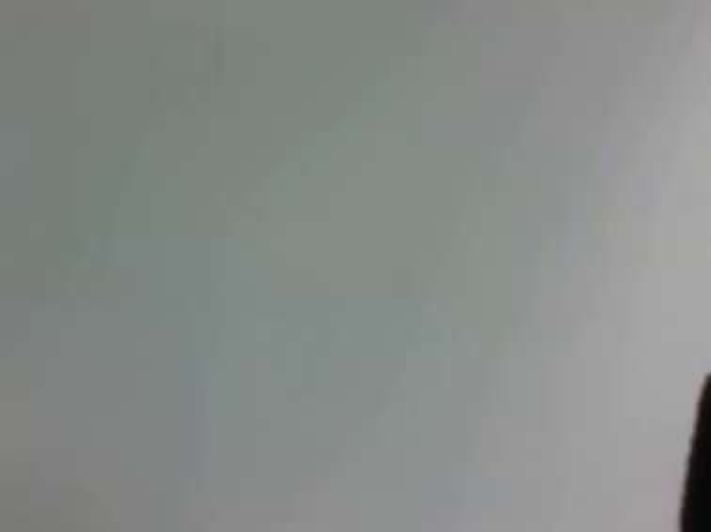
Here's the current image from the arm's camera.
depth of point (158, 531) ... 15.0 inches
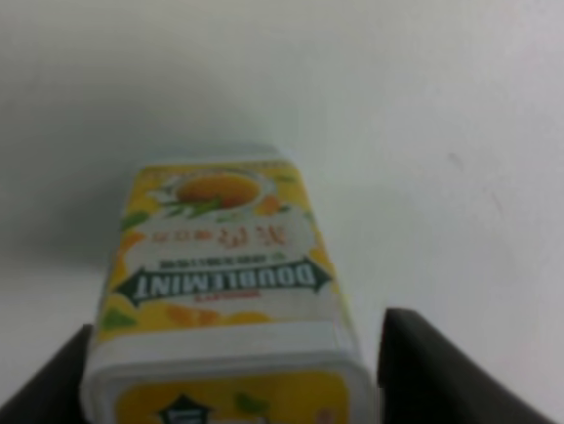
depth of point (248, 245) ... 4.3 inches
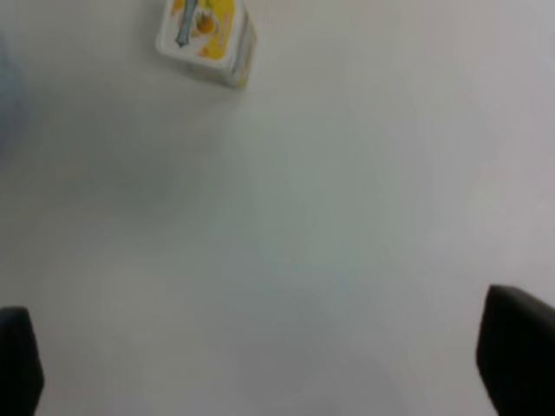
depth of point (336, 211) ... 14.5 inches
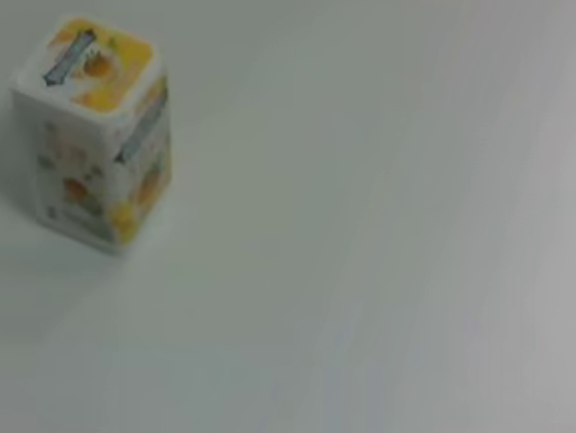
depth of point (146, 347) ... 16.7 inches
